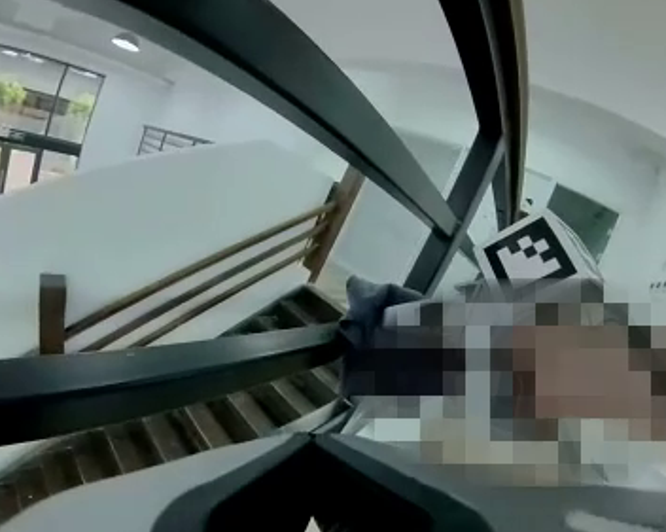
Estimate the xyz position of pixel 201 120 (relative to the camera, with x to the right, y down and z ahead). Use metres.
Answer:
(-2.243, -2.611, 4.500)

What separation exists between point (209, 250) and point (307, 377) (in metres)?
1.10

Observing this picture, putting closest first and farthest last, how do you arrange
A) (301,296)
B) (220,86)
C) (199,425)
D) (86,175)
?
(86,175) → (199,425) → (301,296) → (220,86)

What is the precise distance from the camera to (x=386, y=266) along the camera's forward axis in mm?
4304

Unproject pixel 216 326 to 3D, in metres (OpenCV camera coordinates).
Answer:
(-0.884, 0.453, 2.029)

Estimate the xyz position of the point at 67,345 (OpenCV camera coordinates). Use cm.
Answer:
(-150.7, 41.8, 119.7)

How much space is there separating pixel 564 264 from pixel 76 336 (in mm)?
1973

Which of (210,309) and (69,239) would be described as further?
(210,309)

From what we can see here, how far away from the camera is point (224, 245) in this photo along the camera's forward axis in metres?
1.86

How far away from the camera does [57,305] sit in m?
1.06

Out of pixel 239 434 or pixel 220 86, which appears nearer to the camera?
pixel 239 434

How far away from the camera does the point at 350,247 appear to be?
4608mm

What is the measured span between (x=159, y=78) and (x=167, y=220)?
6391 millimetres

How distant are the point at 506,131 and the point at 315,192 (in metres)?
2.01

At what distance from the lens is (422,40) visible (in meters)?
2.10

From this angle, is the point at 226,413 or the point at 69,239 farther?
the point at 226,413

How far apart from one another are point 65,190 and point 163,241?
609 mm

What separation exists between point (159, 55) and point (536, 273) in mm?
7375

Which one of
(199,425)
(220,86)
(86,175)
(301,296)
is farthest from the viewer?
(220,86)

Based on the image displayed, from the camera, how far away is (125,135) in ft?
18.40

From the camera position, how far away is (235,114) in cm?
386.9

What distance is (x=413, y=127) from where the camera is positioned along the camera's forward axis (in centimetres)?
412.7

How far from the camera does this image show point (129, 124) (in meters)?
5.56
